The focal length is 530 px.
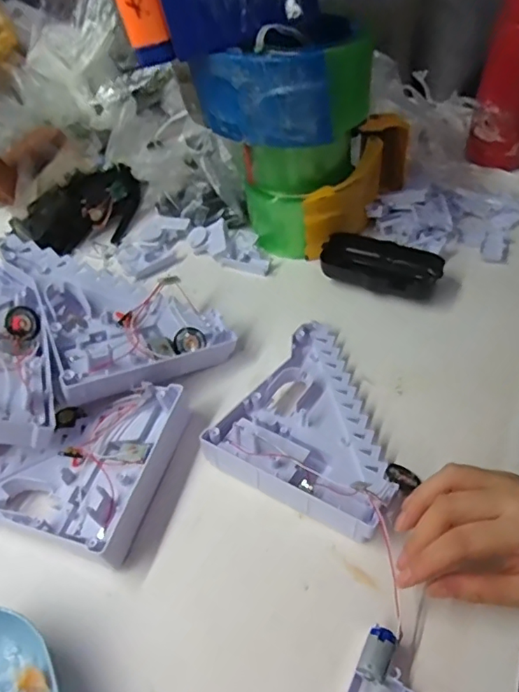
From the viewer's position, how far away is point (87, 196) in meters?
0.569

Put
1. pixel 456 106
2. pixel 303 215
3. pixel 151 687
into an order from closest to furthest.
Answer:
1. pixel 151 687
2. pixel 303 215
3. pixel 456 106

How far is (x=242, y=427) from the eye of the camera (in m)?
0.384

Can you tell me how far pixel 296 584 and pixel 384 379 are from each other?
186mm

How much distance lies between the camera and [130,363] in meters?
0.416

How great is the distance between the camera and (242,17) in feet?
1.445

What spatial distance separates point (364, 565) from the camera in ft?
1.060

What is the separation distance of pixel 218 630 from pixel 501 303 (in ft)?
1.221

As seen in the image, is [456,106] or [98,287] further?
[456,106]

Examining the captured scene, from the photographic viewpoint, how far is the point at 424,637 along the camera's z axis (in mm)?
284

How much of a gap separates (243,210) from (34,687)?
1.463ft

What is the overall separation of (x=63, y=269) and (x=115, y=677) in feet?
1.023

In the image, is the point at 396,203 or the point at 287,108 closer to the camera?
the point at 287,108

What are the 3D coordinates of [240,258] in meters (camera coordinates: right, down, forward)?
(-0.016, -0.079, 0.543)

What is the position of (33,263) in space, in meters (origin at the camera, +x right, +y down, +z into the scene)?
(-0.178, -0.060, 0.463)

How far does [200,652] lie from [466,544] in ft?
0.549

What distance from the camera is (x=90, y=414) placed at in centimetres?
41.5

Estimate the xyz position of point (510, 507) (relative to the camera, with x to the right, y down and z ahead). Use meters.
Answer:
(0.142, 0.092, 0.277)

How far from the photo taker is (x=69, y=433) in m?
0.404

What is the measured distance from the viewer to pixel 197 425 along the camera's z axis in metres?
0.419

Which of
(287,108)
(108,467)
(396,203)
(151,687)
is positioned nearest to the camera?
(151,687)

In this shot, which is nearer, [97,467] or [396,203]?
[97,467]

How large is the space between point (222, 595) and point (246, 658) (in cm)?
4.1
